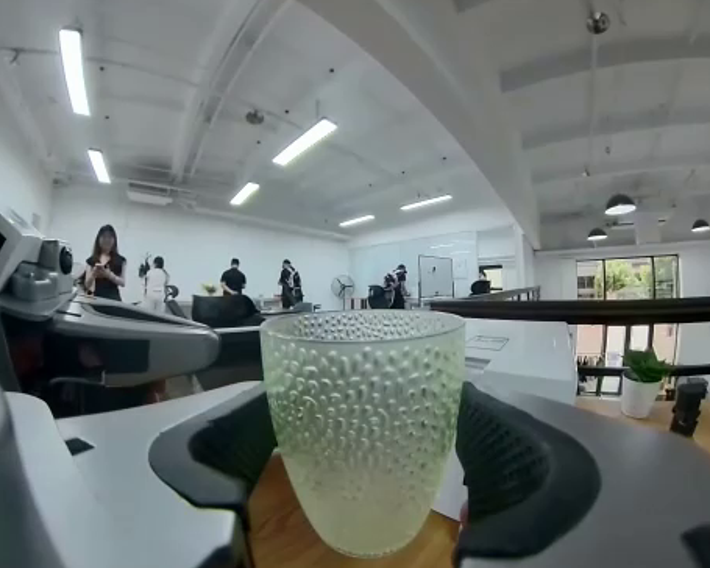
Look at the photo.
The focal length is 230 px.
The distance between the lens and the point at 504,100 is 2.74 m.
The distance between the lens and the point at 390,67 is 0.96 m.
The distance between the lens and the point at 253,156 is 4.59 m.
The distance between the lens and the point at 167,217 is 5.10 m.
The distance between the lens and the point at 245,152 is 4.39 m.
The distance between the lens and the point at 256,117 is 2.30 m.
